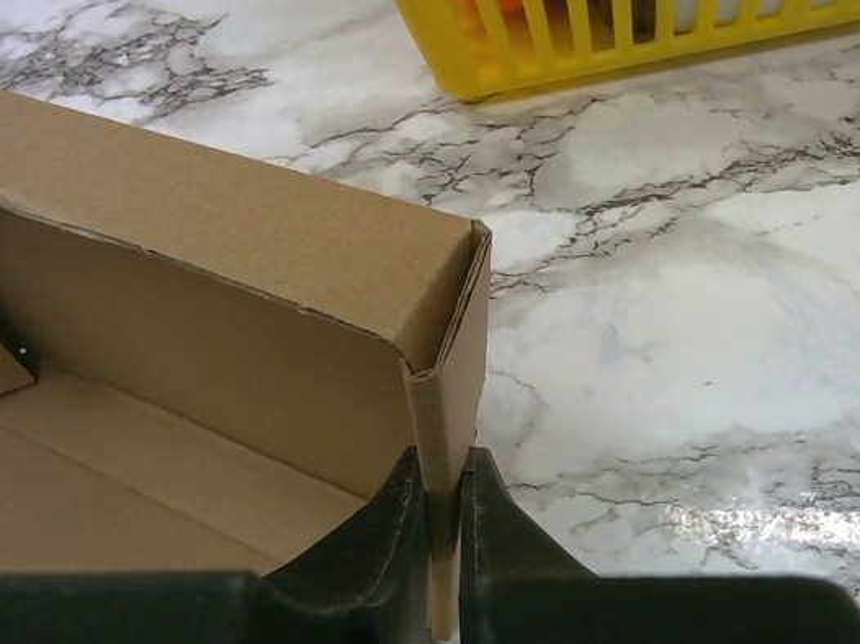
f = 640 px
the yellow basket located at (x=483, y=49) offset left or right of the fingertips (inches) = right 0.4
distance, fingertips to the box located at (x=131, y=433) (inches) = 5.0
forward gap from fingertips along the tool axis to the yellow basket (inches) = 6.4
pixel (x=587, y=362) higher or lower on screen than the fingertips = higher
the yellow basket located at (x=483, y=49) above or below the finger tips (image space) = above
